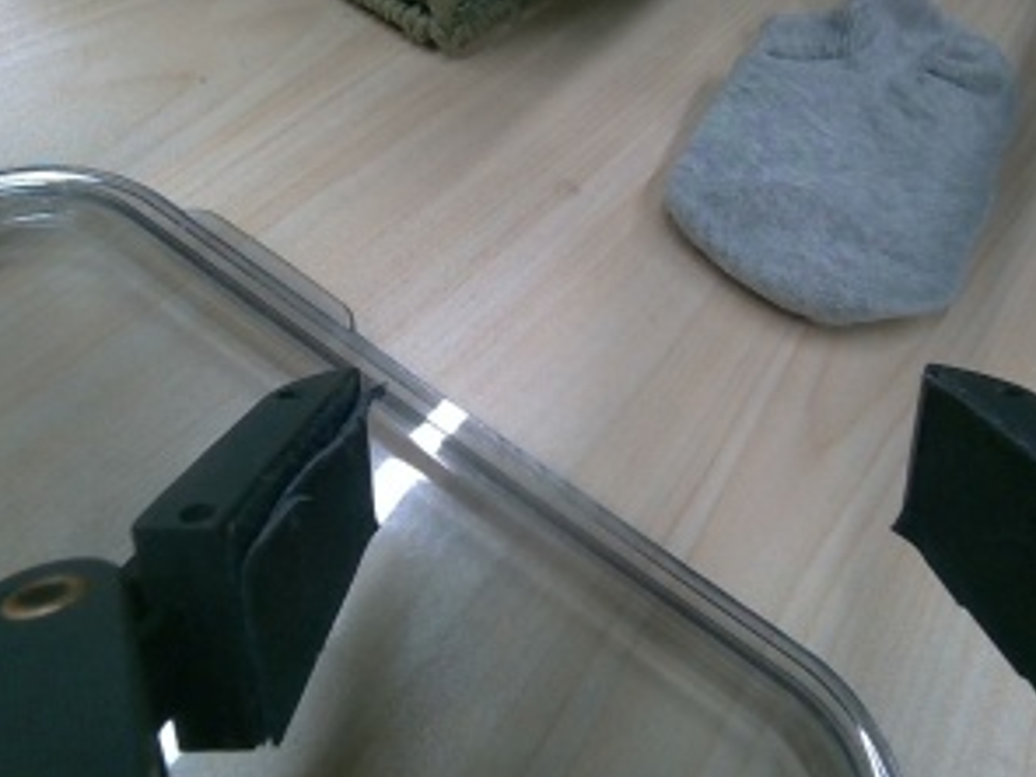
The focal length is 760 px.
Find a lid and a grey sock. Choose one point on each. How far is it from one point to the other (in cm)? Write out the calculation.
Lid: pixel (64, 323), depth ≈ 13.7 cm
Grey sock: pixel (831, 176), depth ≈ 19.9 cm
Difference across the image ≈ 16.7 cm
Depth difference = 19.9 − 13.7 = 6.2 cm
Distance = √(difference across the image² + depth difference²) = √(16.7² + 6.2²) = 17.8 cm
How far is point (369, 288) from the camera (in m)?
0.155
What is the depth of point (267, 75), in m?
0.182
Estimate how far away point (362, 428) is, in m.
0.093
